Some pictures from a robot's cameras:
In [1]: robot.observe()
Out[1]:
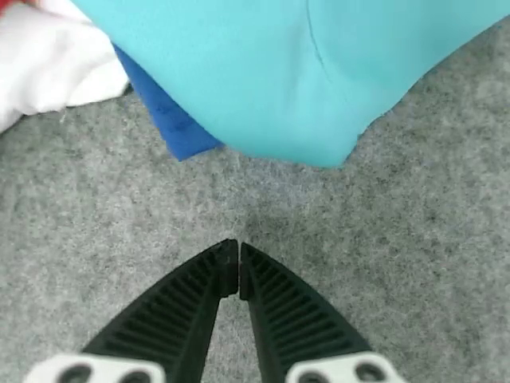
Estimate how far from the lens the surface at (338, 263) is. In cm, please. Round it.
14 cm.

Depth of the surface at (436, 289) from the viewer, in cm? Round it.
13 cm.

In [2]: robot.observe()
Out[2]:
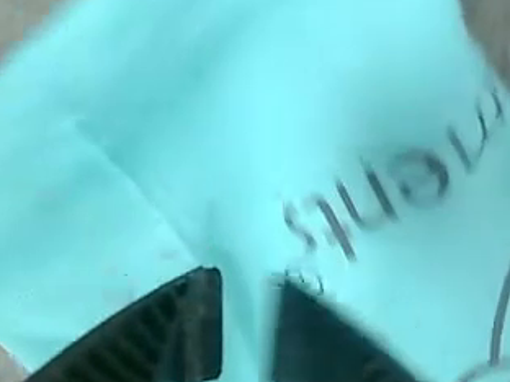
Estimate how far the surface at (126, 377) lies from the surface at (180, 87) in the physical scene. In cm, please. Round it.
9 cm.

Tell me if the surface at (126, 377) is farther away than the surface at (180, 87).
No.

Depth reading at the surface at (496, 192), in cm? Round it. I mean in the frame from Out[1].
14 cm.

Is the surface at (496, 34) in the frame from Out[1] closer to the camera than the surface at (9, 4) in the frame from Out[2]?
Yes.

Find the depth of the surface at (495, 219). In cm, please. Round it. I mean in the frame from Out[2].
20 cm.

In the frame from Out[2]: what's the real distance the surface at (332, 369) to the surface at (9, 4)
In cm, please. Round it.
13 cm.

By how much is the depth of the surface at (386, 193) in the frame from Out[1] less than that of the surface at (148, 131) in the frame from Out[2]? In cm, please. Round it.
5 cm.

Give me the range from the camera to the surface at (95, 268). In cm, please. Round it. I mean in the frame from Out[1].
14 cm.

